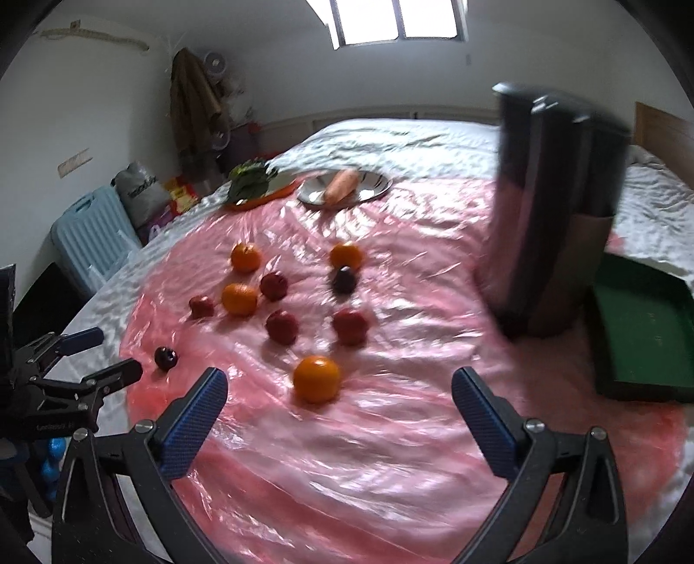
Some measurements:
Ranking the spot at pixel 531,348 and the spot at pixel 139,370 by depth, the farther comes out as the spot at pixel 531,348.
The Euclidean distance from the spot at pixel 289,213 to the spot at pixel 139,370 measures 0.36 metres.
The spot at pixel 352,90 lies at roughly 1.57 metres from the camera.
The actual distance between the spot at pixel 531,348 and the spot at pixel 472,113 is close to 1.91 metres.
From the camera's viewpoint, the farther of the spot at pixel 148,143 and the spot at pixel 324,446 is the spot at pixel 148,143.
